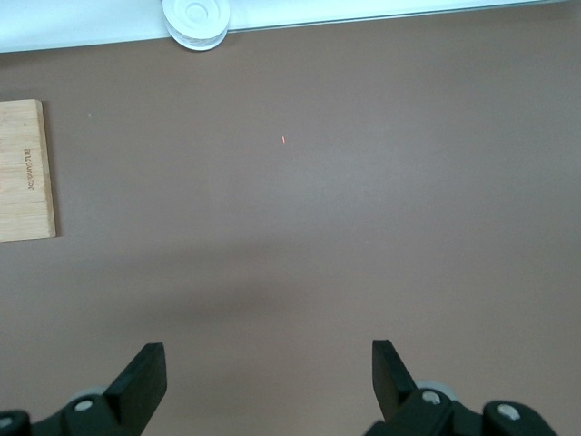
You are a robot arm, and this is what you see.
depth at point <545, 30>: 59.9 cm
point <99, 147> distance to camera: 60.8 cm
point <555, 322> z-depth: 61.3 cm
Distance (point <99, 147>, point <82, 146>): 3.1 cm
